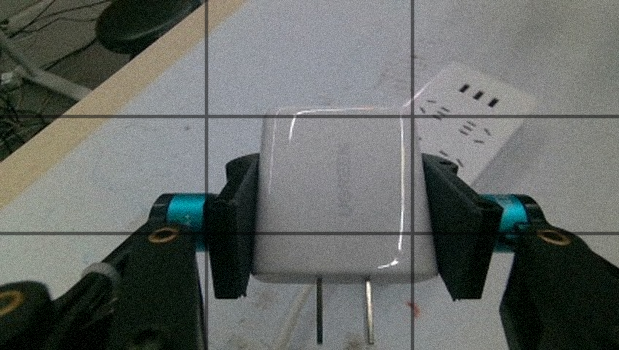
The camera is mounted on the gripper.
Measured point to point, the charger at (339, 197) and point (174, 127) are 29.1 centimeters apart.
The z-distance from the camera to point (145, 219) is 27.6 centimeters.
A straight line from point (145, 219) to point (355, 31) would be 32.6 centimeters long.
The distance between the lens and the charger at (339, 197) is 9.3 centimeters.
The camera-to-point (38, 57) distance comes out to 164.5 centimeters.
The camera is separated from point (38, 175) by 32.3 centimeters.
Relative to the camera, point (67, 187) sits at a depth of 30.2 centimeters.
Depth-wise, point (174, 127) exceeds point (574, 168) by 6.3 centimeters.
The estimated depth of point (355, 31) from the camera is 40.2 centimeters.
